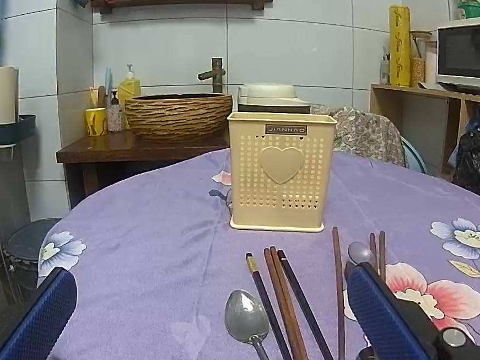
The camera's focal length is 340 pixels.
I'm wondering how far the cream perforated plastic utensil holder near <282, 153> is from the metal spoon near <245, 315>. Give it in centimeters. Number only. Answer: 22.5
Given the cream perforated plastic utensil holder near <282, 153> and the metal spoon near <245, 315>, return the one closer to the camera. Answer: metal spoon
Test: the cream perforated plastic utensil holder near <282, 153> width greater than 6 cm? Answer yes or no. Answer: yes
